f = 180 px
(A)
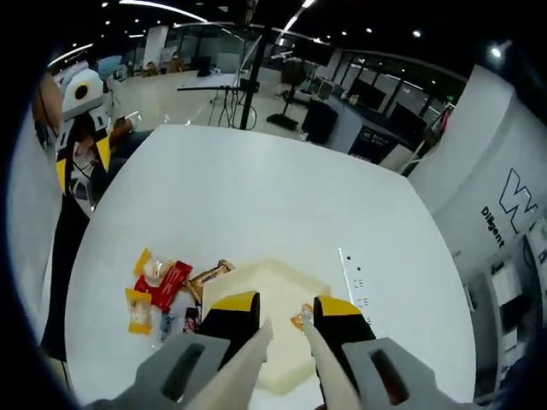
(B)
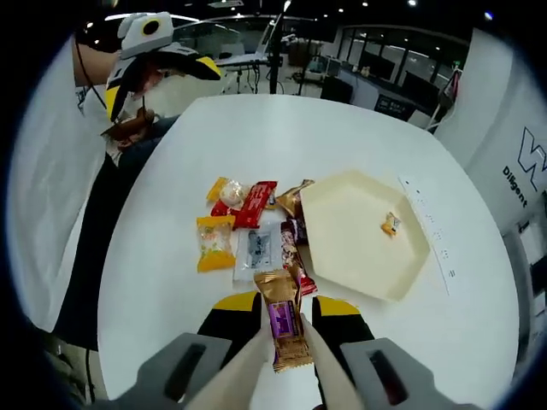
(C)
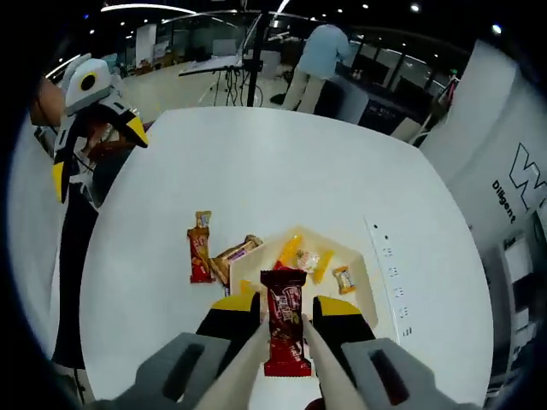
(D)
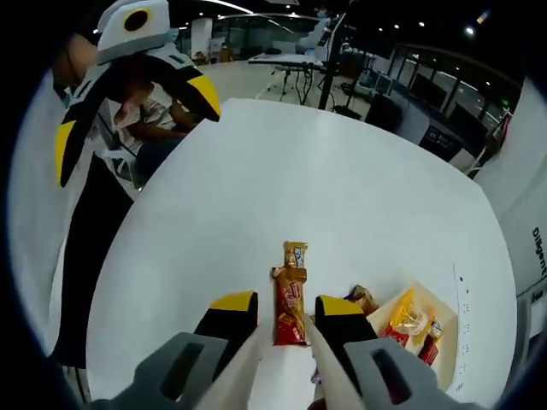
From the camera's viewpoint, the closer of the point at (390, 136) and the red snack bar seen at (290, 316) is the red snack bar seen at (290, 316).
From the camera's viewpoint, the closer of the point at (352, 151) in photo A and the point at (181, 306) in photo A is the point at (181, 306) in photo A.
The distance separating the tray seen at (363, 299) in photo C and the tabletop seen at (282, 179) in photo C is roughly 0.27 m.
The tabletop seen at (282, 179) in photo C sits 0.37 m from the camera.
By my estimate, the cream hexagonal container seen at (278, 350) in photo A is 0.21 m from the camera.
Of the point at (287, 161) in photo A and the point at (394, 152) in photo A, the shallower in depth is the point at (287, 161) in photo A.
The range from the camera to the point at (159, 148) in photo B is 0.34 m.
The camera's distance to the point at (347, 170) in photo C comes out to 0.44 m.
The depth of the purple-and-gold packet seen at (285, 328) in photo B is 0.11 m.
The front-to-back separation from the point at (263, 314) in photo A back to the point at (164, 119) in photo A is 1.71 m.
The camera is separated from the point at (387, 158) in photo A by 2.05 m.
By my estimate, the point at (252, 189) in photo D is 0.26 m from the camera.
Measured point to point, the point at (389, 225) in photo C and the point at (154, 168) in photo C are 0.55 m apart.
